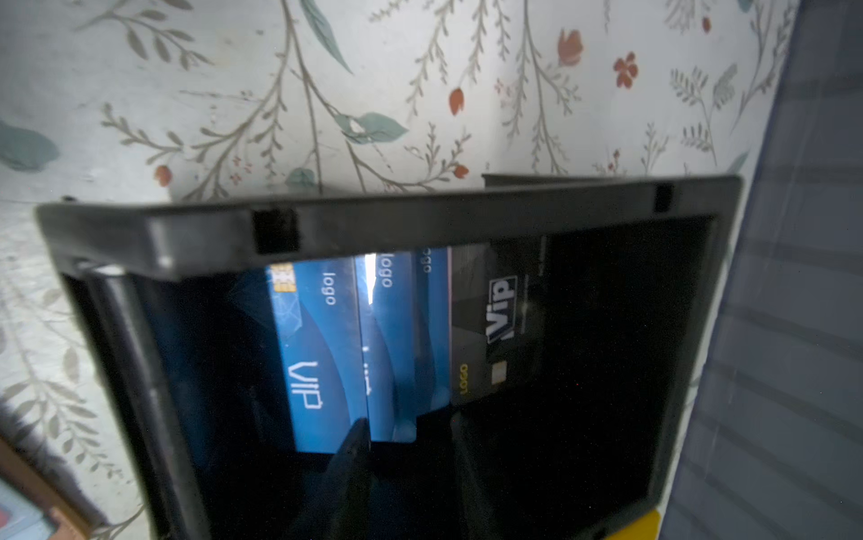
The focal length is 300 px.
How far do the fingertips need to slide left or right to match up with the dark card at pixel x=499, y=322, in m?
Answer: right by 0.037 m
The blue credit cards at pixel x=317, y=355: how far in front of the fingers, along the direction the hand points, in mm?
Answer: 22 mm
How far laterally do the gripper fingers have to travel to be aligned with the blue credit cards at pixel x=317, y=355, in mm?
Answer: left by 37 mm
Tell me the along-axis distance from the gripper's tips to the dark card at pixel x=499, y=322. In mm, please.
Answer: 52 mm
